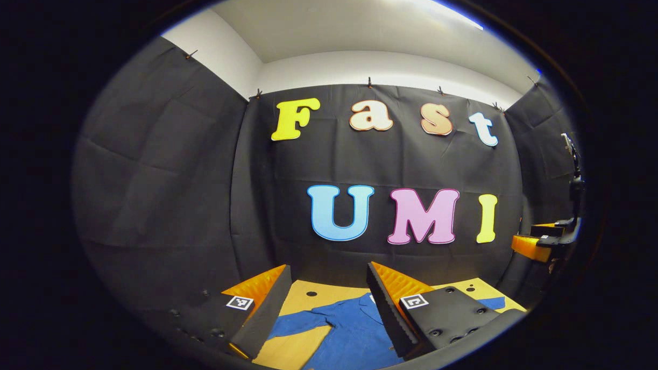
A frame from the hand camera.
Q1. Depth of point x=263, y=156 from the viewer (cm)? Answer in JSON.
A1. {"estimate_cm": 101.4}

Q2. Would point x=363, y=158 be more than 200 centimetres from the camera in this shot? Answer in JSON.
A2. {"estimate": false}

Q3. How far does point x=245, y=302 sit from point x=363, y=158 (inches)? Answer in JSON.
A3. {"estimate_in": 34.1}

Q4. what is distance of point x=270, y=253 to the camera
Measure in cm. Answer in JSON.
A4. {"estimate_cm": 94.0}

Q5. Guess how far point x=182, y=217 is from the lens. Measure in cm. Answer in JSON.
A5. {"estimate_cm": 58.7}

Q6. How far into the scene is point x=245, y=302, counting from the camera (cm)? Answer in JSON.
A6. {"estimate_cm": 6.3}

